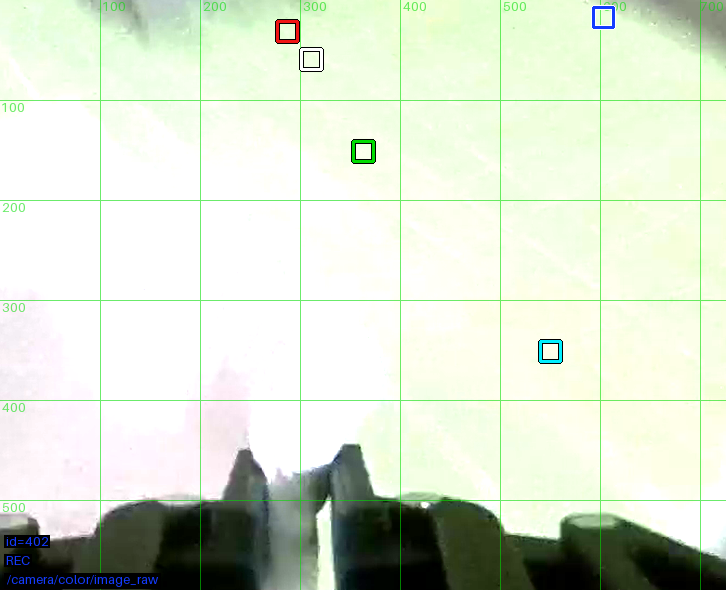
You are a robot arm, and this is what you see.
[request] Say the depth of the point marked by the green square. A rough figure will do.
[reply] It's 36 centimeters away.
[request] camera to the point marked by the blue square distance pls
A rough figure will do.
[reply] It's about 46 centimeters away.
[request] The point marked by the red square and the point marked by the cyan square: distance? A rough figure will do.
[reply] ~26 centimeters
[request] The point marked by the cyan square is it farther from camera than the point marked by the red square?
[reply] No.
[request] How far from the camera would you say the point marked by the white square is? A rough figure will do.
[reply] Estimated at 42 centimeters.
